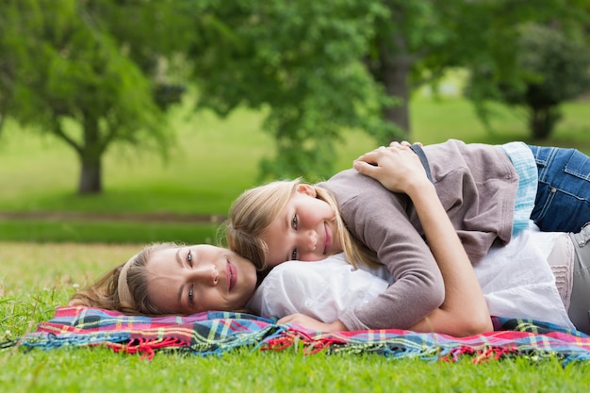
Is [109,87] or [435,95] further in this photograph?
[435,95]

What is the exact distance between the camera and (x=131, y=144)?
1875 cm

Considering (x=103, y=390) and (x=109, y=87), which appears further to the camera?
(x=109, y=87)

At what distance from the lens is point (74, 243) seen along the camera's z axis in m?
16.5

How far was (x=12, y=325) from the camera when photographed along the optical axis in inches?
147

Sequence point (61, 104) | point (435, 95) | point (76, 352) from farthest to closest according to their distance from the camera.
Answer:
point (435, 95)
point (61, 104)
point (76, 352)

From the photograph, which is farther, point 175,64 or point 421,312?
point 175,64

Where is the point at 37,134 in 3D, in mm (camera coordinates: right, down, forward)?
(-6346, -1531, 17922)

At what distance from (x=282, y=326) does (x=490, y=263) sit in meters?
1.18

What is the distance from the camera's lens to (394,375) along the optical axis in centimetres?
283

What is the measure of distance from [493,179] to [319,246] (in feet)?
3.37

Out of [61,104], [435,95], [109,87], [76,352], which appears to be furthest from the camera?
[435,95]

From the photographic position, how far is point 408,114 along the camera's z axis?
17359mm

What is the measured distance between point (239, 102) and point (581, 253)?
40.6 feet

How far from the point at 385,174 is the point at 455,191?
1.26 feet

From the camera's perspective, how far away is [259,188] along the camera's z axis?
3998 millimetres

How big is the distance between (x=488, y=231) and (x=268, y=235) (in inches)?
45.4

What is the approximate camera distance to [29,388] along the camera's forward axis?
253 centimetres

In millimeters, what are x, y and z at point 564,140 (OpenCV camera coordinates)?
(9888, -2043, 26750)

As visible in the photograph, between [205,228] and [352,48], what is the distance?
670 cm

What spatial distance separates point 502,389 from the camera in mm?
2668

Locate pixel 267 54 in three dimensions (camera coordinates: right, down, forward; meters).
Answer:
(-0.53, -2.71, 13.84)

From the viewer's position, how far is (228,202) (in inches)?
902
